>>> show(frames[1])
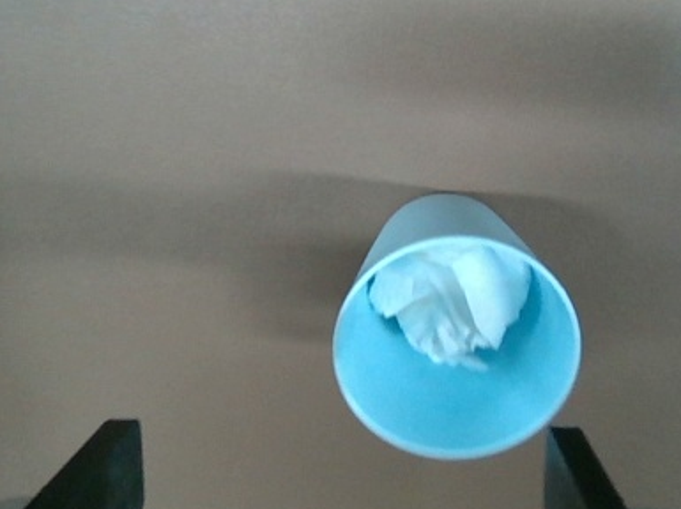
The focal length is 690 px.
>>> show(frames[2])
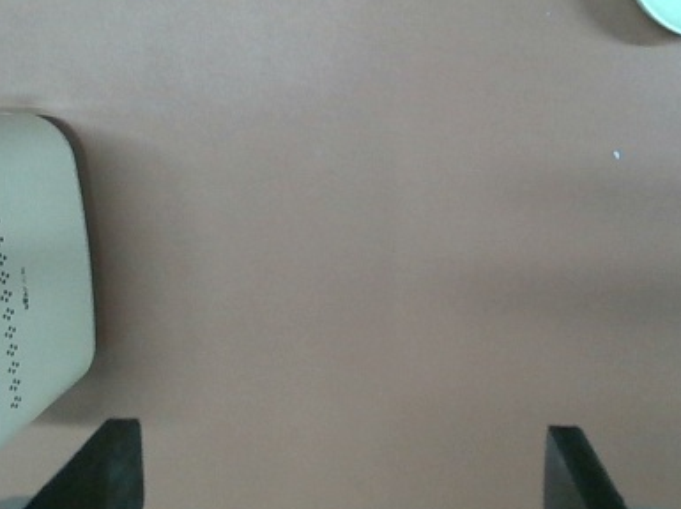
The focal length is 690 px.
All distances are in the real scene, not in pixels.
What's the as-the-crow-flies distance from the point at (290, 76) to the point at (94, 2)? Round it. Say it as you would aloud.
seven inches
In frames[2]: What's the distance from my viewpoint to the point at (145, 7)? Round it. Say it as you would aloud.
twenty-three inches
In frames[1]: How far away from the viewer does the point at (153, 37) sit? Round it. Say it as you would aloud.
ten inches
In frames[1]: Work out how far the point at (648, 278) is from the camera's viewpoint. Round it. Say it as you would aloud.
eleven inches
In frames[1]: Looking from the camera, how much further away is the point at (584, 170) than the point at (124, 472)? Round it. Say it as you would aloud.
four inches
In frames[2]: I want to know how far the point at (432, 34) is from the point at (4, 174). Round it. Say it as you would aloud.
fourteen inches
